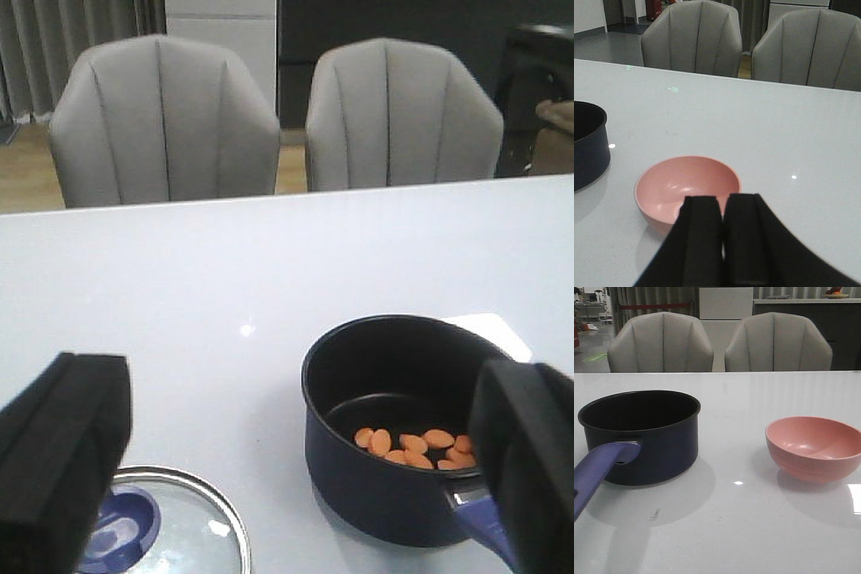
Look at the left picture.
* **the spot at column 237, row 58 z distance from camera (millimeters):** 1320
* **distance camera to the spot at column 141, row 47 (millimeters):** 1301
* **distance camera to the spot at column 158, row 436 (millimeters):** 503
